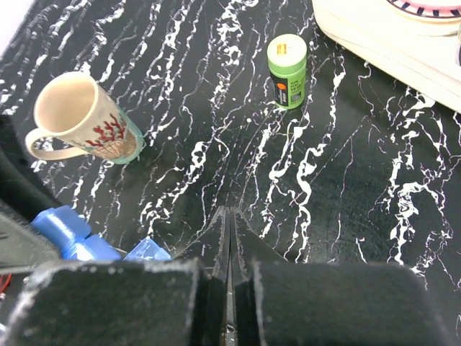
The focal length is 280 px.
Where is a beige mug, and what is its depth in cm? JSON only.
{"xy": [75, 113], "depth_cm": 40.1}
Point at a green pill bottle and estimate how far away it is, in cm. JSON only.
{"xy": [287, 50], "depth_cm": 35.2}
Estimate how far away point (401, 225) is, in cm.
36.5
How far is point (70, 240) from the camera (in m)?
0.17
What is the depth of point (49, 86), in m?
0.37
